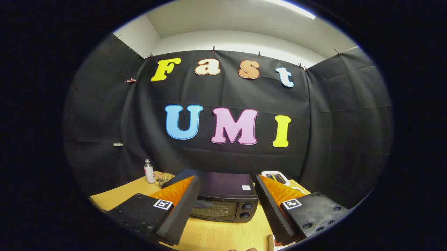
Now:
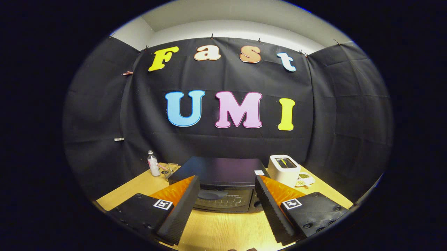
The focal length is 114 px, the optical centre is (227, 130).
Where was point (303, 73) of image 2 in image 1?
[301, 88]
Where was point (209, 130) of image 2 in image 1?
[204, 144]
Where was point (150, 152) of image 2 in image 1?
[147, 160]
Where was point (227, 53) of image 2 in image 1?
[227, 68]
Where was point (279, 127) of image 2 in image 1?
[274, 144]
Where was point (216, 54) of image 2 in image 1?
[216, 69]
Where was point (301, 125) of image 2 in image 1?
[296, 142]
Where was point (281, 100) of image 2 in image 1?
[277, 117]
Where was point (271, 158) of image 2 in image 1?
[263, 174]
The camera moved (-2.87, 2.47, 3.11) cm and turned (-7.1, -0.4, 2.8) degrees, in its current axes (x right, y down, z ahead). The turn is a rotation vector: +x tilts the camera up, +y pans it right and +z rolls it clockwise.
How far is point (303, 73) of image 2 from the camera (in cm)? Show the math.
Same point in image 1: (301, 88)
Lens distortion: too large to triangulate
Depth ≈ 83.4 cm
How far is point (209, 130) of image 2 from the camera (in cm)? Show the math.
Same point in image 1: (204, 144)
Lens distortion: small
With the camera's turn undone = (204, 144) rotated by (7.1, 0.4, -2.8) degrees = (205, 131)
Shift in x = 205 - 209 = -4 px, too small to triangulate
Depth ≈ 84.9 cm
